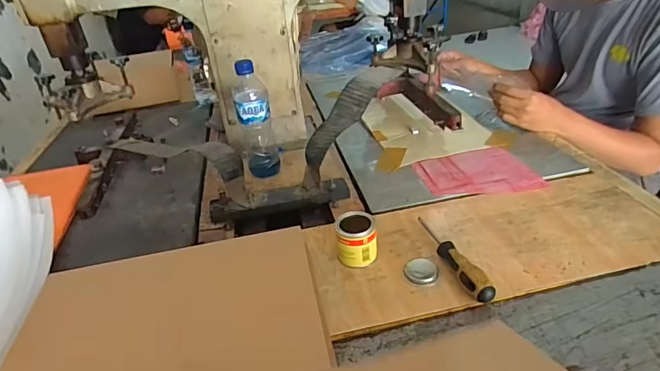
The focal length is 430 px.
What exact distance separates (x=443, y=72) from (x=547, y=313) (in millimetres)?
858

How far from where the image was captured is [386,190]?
0.76 m

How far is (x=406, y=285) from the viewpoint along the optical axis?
558mm

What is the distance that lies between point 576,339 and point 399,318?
0.19 meters

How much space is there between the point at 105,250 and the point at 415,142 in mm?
609

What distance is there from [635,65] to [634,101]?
7.7cm

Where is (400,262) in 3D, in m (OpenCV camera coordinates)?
(0.099, 0.108, 0.598)

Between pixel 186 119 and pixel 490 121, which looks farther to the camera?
pixel 186 119

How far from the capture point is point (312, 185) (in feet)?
2.44

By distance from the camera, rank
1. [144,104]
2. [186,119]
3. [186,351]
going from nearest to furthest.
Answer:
[186,351]
[186,119]
[144,104]

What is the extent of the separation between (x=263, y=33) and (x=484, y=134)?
19.65 inches

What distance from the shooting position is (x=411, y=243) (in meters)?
0.63

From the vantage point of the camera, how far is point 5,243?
0.55 metres

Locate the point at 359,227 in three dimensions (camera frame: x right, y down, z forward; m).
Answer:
(0.041, 0.058, 0.589)

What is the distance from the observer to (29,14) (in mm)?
757

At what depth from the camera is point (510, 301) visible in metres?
0.53

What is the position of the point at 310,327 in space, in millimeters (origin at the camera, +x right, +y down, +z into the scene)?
(-21, 154, 464)

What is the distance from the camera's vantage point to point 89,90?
86.0cm

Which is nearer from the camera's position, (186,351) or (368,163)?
(186,351)

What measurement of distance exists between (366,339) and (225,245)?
0.729 feet

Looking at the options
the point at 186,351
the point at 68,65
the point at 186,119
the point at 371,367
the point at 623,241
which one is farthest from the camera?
the point at 186,119

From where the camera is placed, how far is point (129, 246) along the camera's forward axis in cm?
68.3

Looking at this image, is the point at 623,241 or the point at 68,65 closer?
the point at 623,241
